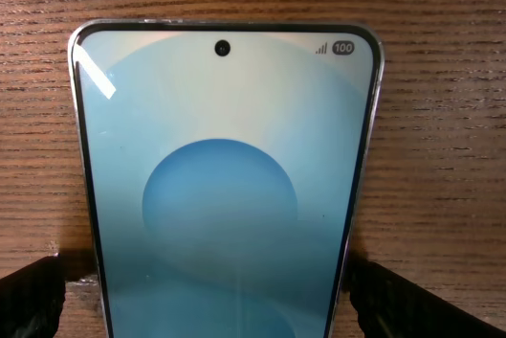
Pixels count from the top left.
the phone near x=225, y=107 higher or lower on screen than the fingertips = higher
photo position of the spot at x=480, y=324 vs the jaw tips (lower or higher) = lower
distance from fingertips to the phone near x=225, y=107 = 5 cm
